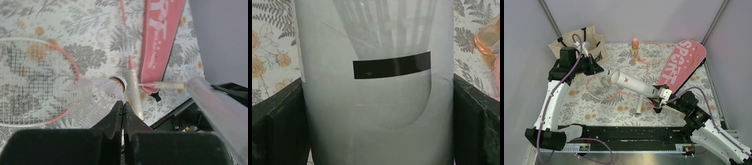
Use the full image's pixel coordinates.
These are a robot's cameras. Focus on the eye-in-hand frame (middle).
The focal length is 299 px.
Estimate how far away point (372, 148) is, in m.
0.10
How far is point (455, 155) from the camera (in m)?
0.13
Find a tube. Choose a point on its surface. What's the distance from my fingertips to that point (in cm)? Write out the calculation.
Where the fingertips would meet: pixel (379, 81), depth: about 14.9 cm
Tube: pixel (373, 9), depth: about 8.9 cm
Ahead = object depth - fingertip depth = 8.9 - 14.9 = -6.0 cm
Right of the fingertips: about -0.1 cm
Down from the fingertips: about -2.9 cm
Straight-line distance = sqrt(ahead^2 + right^2 + down^2) = sqrt((-6.0)^2 + (-0.1)^2 + (-2.9)^2) = 6.7 cm
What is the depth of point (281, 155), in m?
0.10
